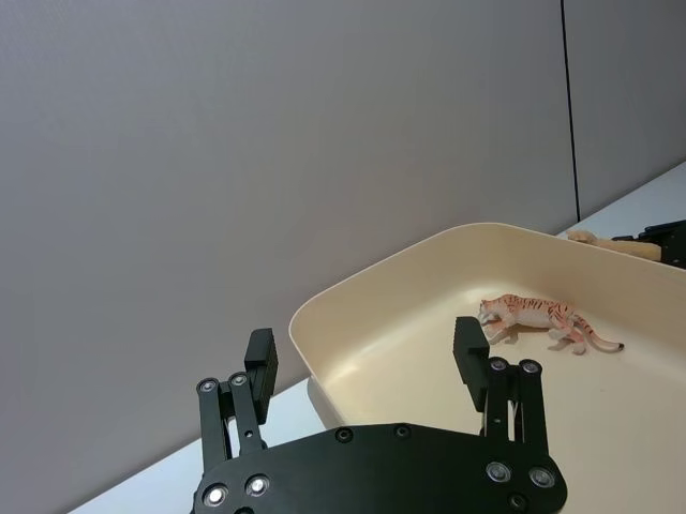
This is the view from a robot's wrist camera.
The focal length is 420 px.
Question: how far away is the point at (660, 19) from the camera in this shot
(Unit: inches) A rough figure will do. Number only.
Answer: 21

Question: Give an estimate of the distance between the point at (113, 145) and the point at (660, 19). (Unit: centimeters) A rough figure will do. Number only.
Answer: 64

